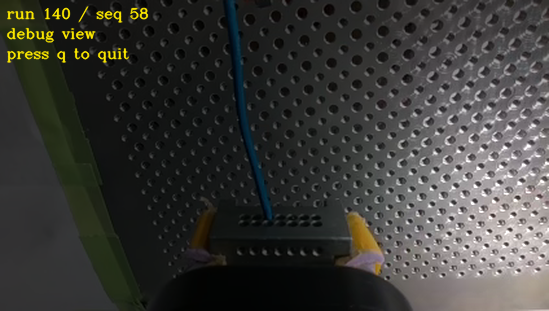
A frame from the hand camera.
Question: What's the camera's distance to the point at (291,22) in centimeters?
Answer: 29.8 cm

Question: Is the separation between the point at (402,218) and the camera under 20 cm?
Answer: Nope

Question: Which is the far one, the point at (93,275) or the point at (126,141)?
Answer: The point at (93,275)

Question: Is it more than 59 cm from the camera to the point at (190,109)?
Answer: Nope

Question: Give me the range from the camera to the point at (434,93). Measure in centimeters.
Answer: 32.2 cm

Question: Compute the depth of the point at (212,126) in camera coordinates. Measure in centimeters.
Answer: 34.7 cm

